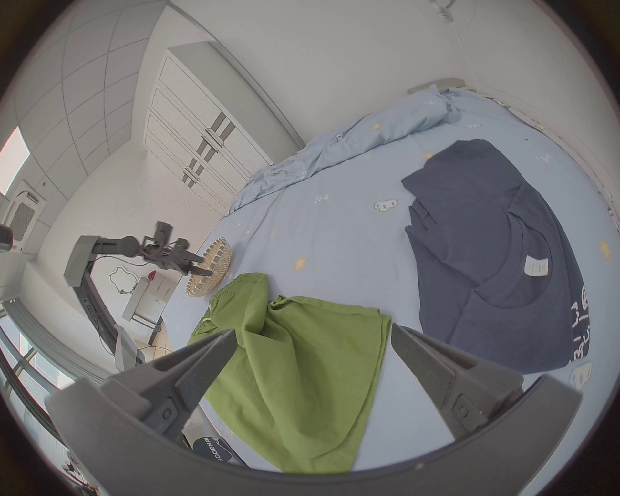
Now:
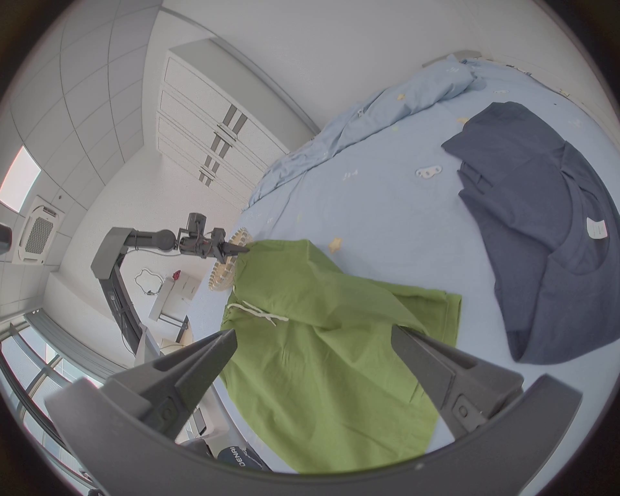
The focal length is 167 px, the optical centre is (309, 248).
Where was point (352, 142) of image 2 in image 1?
[329, 165]
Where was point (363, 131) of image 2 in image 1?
[339, 155]
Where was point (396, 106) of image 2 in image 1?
[371, 135]
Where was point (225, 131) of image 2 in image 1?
[212, 137]
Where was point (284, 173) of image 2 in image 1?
[264, 186]
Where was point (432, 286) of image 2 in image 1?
[370, 307]
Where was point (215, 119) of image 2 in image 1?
[204, 124]
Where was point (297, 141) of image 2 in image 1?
[281, 153]
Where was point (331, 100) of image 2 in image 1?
[317, 116]
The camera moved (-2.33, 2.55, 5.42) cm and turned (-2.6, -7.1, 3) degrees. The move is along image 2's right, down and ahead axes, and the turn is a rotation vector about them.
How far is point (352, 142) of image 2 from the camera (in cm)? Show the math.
Same point in image 1: (329, 165)
Lens distortion: too large to triangulate
Estimated depth ≈ 55.8 cm
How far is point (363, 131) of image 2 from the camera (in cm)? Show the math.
Same point in image 1: (339, 155)
Lens distortion: too large to triangulate
Estimated depth ≈ 51.8 cm
